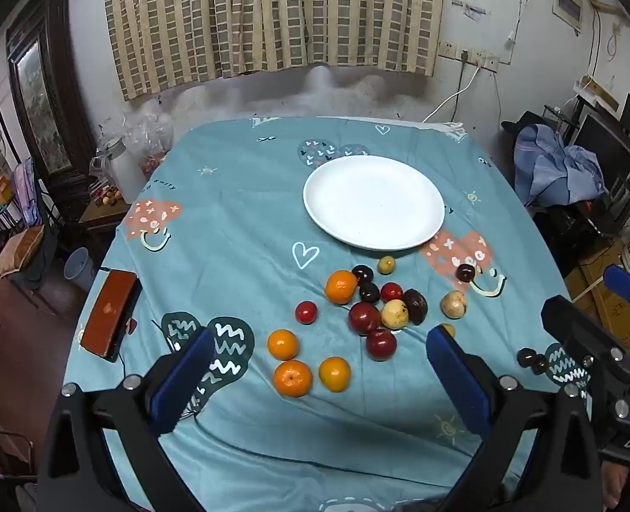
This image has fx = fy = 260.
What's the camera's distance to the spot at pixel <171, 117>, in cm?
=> 107.7 cm.
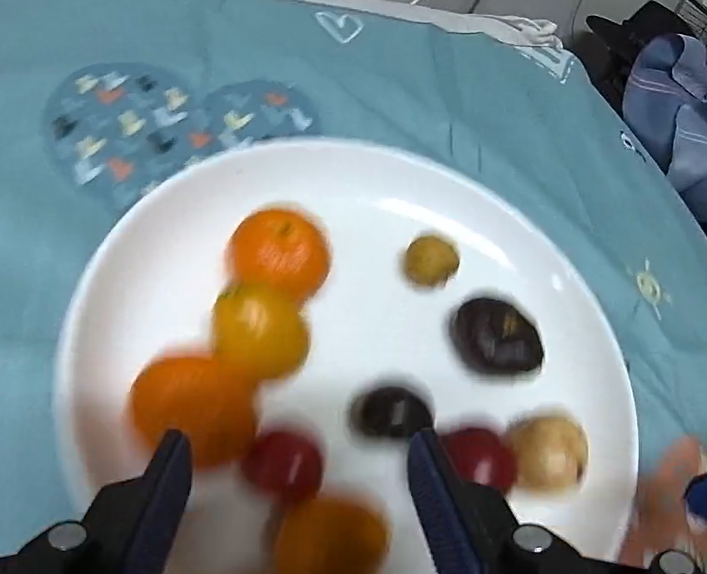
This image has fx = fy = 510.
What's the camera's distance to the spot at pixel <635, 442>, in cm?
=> 21.2 cm.
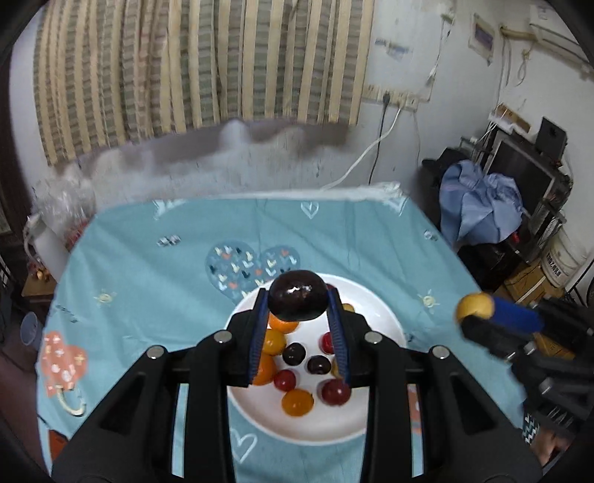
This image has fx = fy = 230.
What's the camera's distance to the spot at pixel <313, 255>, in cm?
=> 42.2 cm.
